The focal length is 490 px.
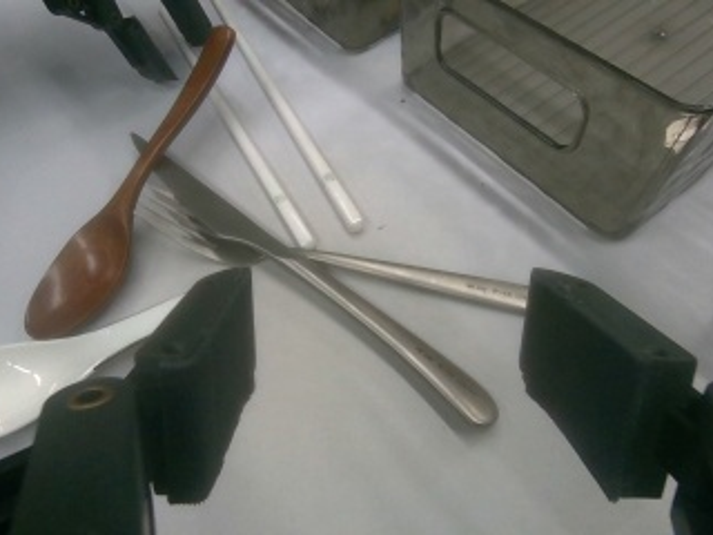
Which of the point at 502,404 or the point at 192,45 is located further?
the point at 192,45

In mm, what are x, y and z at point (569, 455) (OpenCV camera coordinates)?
(77, 68, 175)

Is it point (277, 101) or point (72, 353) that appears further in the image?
point (277, 101)

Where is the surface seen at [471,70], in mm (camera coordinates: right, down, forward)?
(65, -112, 275)

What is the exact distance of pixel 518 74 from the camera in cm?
27.1

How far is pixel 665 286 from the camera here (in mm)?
203

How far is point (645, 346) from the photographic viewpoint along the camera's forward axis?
0.071m

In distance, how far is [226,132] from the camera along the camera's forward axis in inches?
10.87

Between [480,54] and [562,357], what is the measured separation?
242mm

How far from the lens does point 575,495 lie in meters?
0.169

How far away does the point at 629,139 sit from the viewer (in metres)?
0.173

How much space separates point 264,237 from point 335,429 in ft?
0.302

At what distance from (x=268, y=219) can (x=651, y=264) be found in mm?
175

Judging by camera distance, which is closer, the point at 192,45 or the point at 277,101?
the point at 277,101

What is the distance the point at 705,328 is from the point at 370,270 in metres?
0.135

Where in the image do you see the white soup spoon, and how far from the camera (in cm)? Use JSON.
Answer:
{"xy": [18, 386], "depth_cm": 19.7}

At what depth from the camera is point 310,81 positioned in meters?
0.290

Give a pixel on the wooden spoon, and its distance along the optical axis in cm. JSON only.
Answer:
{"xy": [112, 224], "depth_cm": 22.7}

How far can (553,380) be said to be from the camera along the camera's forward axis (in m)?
0.091

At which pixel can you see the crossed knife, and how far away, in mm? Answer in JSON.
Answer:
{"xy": [319, 277], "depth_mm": 213}
